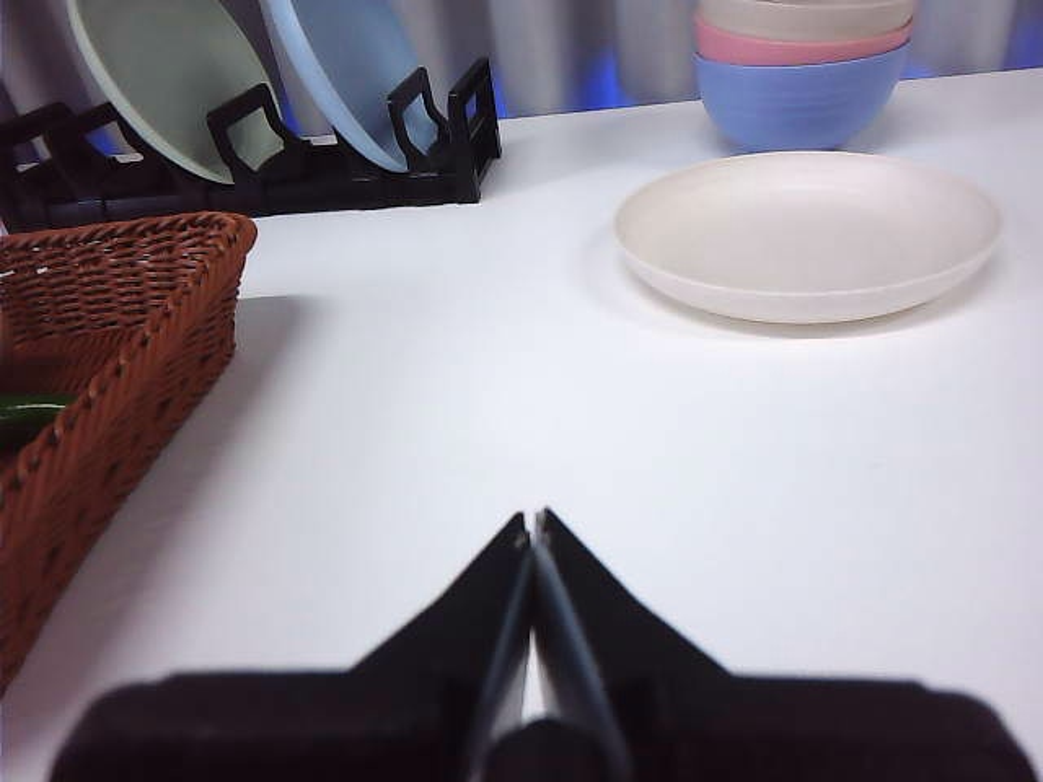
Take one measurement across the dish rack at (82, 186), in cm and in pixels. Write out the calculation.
Actual span ≈ 10.1 cm
Edge pixels: (241, 95), (254, 215)
Span in the image = √((254 - 241)² + (215 - 95)²) = 121 px
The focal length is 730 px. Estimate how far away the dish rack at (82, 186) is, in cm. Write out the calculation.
Distance from the camera = focal length × actual span / span in the image = 730 × 10.1 / 121 = 60.9 cm
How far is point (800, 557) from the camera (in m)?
0.245
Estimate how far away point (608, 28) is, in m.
0.727
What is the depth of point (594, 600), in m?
0.095
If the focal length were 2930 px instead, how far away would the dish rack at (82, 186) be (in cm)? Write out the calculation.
Distance from the camera = focal length × actual span / span in the image = 2930 × 10.1 / 121 = 244.6 cm
